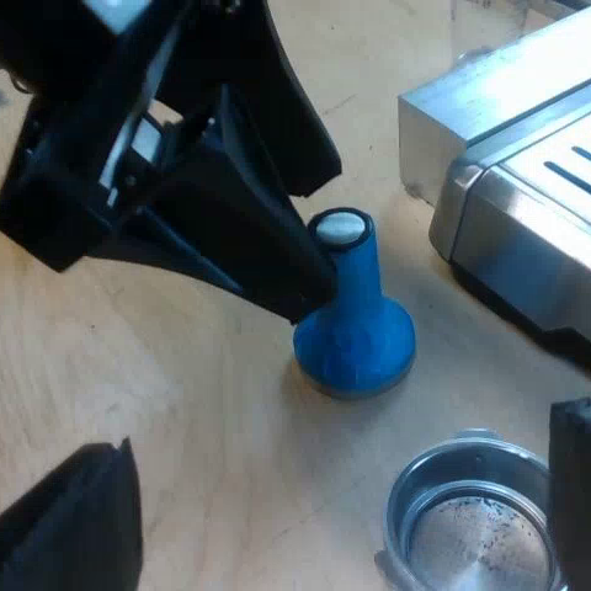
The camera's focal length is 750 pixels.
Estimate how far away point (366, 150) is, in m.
0.421
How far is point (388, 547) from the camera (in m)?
0.225
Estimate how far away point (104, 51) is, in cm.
18.5
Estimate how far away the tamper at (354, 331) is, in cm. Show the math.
Actual size ≈ 7.6 cm
Edges: (354, 208), (354, 398)
Size in the image = 398 - 208 = 190 px
Distance = focal length · actual size / size in the image = 750 · 7.6 / 190 = 30.0 cm
